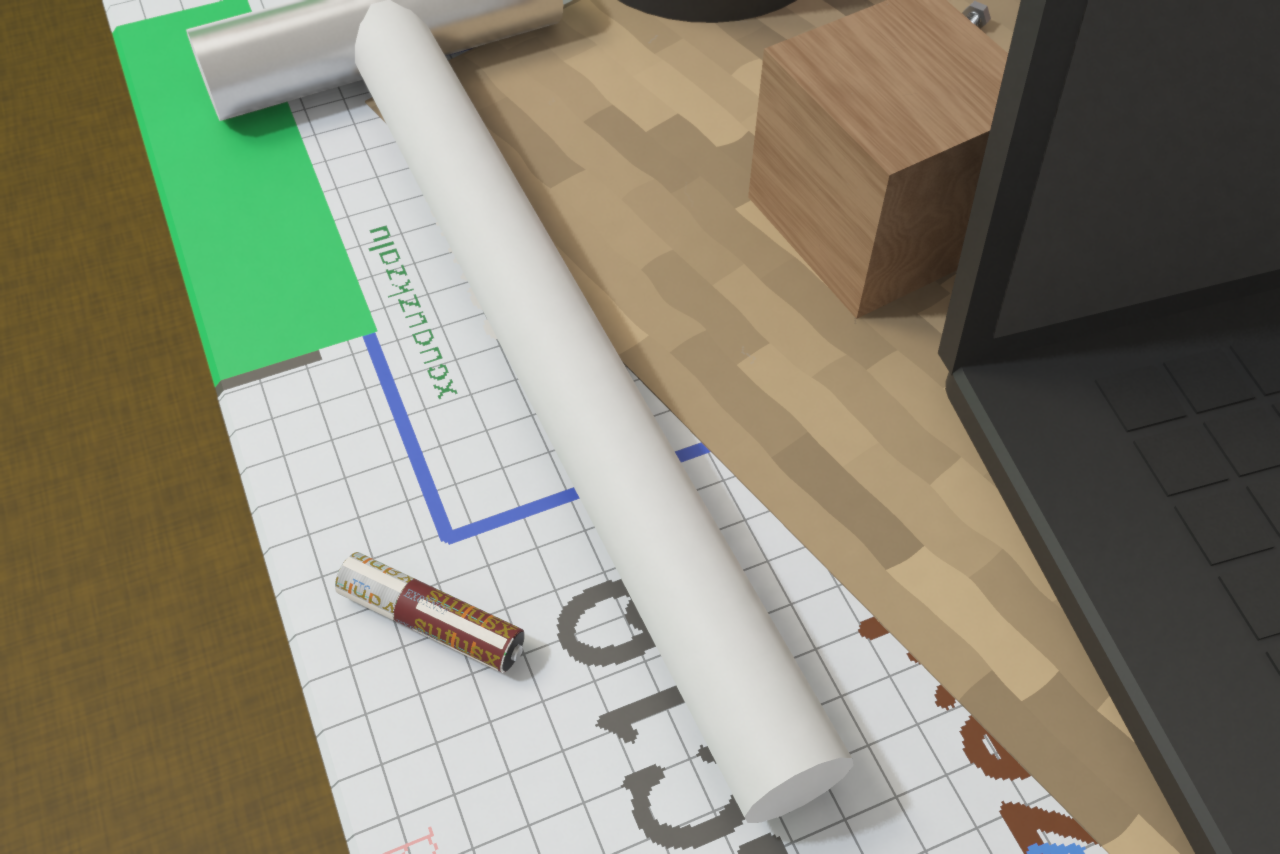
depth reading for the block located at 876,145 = 303 mm
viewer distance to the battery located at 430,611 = 279 mm
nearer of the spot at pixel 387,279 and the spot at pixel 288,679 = the spot at pixel 387,279
